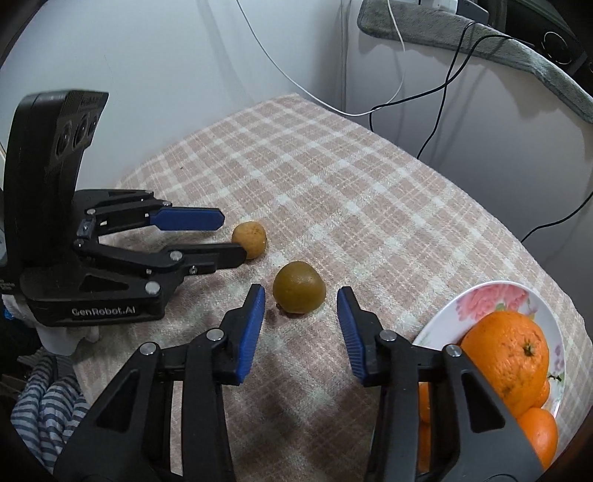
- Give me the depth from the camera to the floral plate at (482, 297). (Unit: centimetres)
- The depth is 10.9 cm.
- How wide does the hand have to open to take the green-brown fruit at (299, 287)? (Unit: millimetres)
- That'd be about 31 mm.
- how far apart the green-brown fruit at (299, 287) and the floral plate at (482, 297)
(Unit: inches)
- About 4.8 in, straight-line.
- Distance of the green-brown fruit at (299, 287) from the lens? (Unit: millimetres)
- Close to 131 mm.
